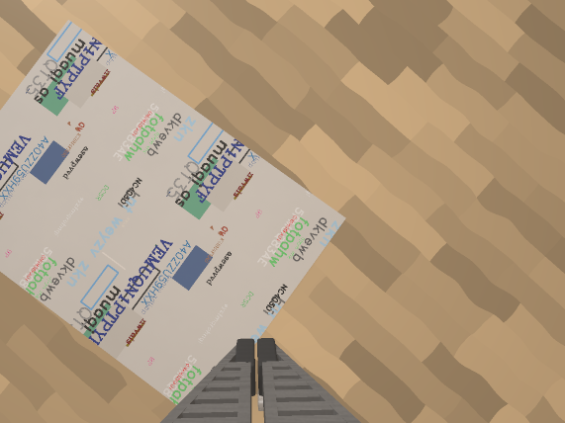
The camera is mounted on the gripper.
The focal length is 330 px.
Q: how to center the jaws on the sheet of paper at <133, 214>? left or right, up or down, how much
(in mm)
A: Needs 103 mm left and 24 mm up to point at the sheet of paper.
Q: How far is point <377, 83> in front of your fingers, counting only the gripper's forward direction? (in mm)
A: About 192 mm along the axis.
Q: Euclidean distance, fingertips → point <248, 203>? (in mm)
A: Approximately 177 mm.
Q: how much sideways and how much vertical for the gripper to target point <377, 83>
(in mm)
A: 106 mm right and 135 mm up, then it's aligned.
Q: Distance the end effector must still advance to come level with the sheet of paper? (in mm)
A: 174 mm.
